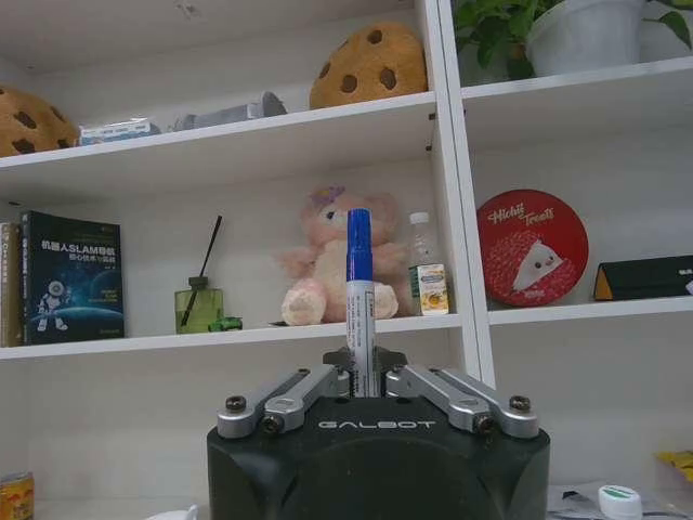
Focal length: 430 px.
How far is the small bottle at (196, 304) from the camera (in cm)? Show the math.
Physical span ≈ 9.6 cm
Edges: (176, 305), (222, 303)
Apparent span = sqrt((222 - 176)^2 + (305 - 303)^2) = 46 px
Depth = focal length * physical span / apparent span = 430 * 9.6 / 46 = 89.7 cm
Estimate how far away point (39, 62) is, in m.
0.987
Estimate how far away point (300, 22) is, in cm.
91.5
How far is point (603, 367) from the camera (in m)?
0.776
